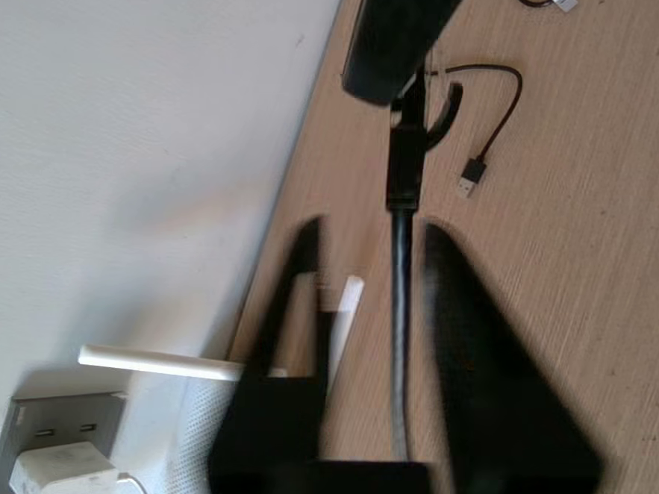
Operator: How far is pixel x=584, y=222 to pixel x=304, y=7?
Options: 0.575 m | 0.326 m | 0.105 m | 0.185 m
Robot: 0.326 m
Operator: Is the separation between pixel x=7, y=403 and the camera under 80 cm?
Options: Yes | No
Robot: Yes
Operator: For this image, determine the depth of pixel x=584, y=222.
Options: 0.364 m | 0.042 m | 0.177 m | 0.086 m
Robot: 0.364 m
